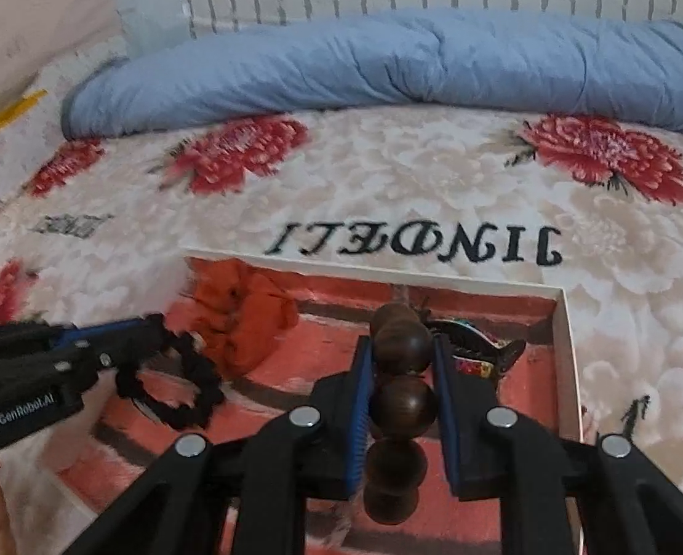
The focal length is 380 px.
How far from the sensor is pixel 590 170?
0.376m

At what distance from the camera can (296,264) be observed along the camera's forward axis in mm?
300

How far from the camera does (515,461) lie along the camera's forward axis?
0.209ft

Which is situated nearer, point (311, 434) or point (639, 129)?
point (311, 434)

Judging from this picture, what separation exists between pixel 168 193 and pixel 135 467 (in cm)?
39.0

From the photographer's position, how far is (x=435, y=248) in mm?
326

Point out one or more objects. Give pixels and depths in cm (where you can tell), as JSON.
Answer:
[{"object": "black hair tie", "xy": [173, 386]}, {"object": "brick-patterned tray", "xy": [567, 365], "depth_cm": 20.0}]

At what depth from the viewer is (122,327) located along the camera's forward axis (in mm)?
173

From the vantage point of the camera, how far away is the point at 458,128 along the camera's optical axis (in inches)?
19.96

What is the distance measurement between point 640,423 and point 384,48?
0.623 m

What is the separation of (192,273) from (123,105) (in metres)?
0.660

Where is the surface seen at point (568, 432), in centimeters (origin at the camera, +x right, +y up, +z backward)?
(12.4, -9.2, -17.5)

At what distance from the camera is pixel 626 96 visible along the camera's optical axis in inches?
16.96

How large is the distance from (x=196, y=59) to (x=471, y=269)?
739 mm

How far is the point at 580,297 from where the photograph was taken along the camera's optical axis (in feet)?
0.851

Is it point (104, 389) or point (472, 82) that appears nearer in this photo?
point (104, 389)

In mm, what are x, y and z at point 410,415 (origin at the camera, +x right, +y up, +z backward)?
(18, -38, -98)

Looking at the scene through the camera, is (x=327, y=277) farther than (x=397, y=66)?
No
